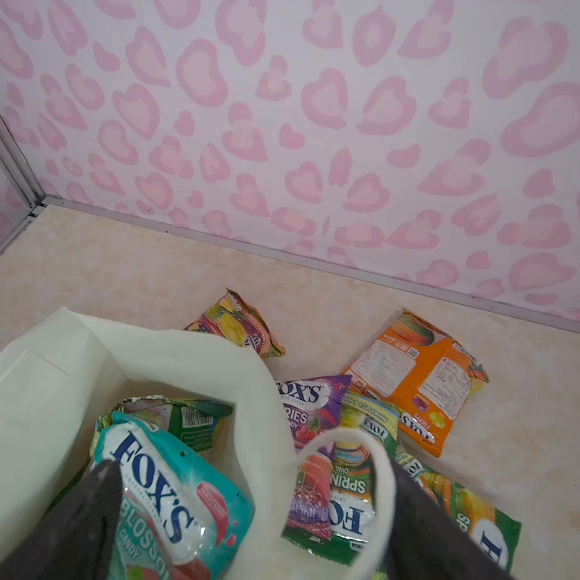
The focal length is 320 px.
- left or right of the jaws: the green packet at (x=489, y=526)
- right
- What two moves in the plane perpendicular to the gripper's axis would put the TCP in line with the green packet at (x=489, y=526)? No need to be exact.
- 0.25 m to the right / 0.26 m down
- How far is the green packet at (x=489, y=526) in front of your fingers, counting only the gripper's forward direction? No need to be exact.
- about 0.13 m
